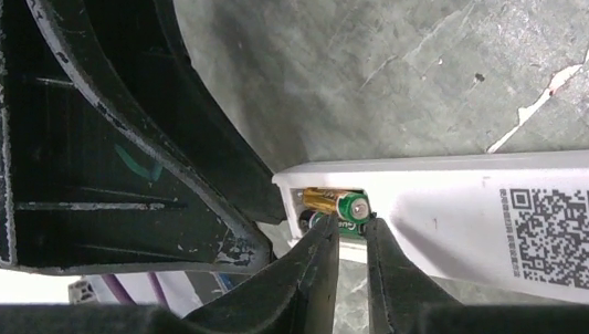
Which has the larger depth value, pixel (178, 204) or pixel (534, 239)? Pixel (178, 204) is the more distant one.
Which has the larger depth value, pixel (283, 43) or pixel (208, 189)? Pixel (283, 43) is the more distant one.
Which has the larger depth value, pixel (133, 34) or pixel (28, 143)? Pixel (133, 34) is the more distant one.
